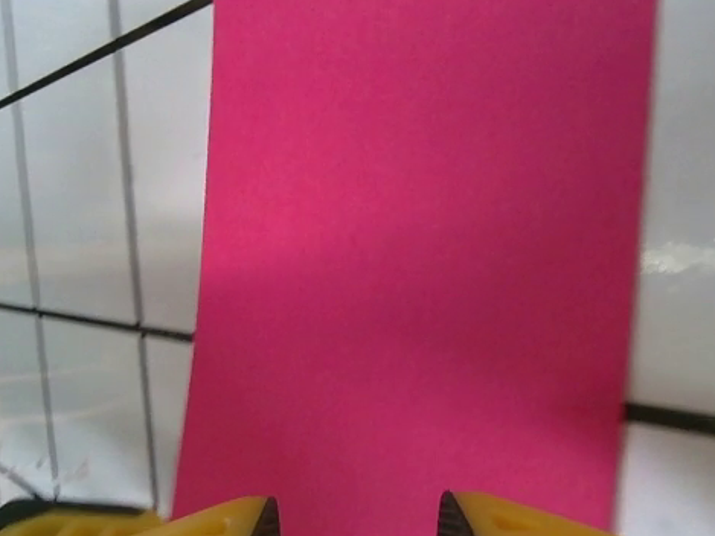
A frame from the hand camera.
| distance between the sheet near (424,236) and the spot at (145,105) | 120 mm |
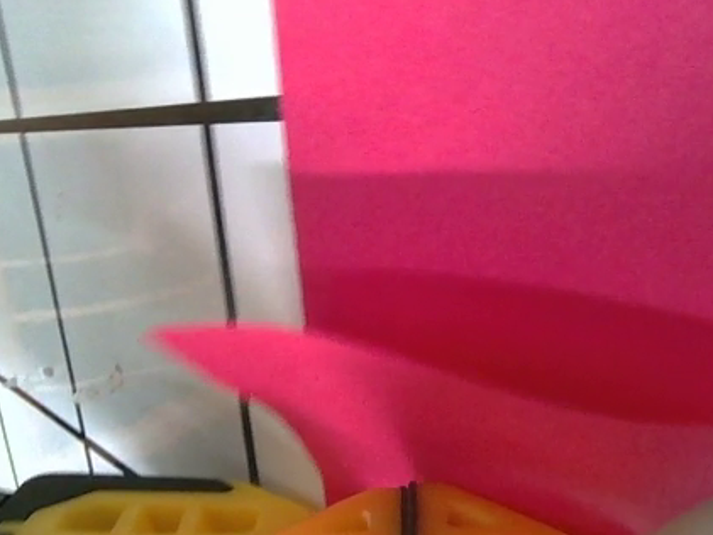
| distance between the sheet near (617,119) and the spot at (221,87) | 75 mm |
